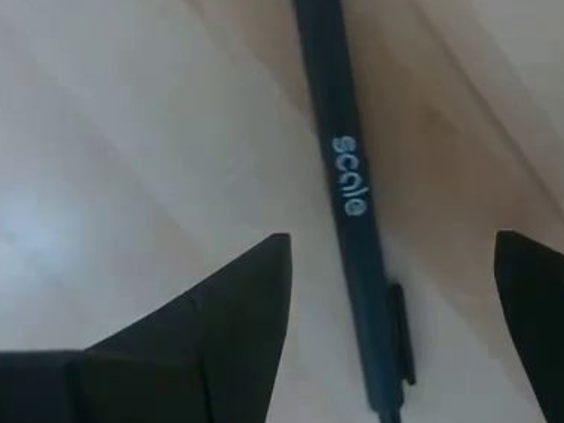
Q1. How should I move, left or right, to get my gripper in line with the black pen located at <343, 178>?
A1. left

Q2. Give the up/down error between the gripper's forward axis and the black pen located at <343, 178>, measured in the wrist camera view. In centimeters, please. Count down as positive.
A2. -1.5

